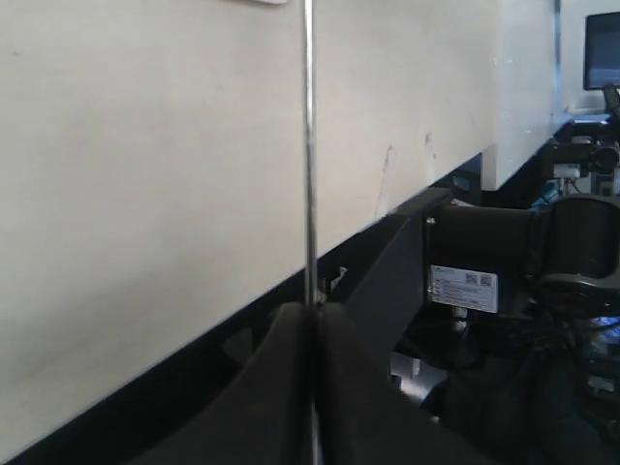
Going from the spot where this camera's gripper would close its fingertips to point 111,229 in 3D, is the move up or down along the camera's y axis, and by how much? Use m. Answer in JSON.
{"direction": "up", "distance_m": 0.024}

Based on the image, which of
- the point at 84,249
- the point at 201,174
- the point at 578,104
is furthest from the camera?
the point at 578,104

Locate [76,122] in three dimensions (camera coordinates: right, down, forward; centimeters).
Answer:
(-8.7, -3.3, 18.0)

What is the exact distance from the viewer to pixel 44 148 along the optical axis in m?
0.171

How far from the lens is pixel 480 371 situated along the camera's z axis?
48.2 cm

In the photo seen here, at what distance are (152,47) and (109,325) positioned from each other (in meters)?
0.119

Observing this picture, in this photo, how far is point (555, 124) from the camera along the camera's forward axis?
140.0 cm

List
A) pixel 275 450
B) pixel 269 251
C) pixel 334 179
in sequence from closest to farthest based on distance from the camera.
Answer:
pixel 275 450 < pixel 269 251 < pixel 334 179

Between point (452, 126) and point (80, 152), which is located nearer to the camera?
point (80, 152)

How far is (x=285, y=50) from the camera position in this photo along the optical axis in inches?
11.39

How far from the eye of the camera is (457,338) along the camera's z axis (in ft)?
1.583

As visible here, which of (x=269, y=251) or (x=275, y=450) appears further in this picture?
(x=269, y=251)

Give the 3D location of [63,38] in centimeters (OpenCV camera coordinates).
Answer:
(-8.9, -6.3, 17.5)

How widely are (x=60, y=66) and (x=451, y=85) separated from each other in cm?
48.8

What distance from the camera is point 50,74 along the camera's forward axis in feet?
0.564

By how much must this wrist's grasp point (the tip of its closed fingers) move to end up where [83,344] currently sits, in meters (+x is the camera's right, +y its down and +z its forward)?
(-0.089, 0.020, 0.067)

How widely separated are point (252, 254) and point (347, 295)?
17.0cm

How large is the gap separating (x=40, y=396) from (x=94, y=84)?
0.385 feet

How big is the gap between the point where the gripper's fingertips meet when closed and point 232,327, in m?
0.207

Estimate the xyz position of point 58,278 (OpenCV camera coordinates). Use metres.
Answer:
(-0.092, 0.025, 0.177)

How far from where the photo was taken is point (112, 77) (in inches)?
7.58

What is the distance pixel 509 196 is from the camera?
56.98 inches

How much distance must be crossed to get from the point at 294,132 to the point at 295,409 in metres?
0.241

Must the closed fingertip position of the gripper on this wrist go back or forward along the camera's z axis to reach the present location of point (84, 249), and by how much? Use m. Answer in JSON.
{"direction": "forward", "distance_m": 0.066}

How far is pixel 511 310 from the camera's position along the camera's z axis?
431 mm

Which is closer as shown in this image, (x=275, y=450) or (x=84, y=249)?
(x=275, y=450)

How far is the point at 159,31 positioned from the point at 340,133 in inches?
6.62
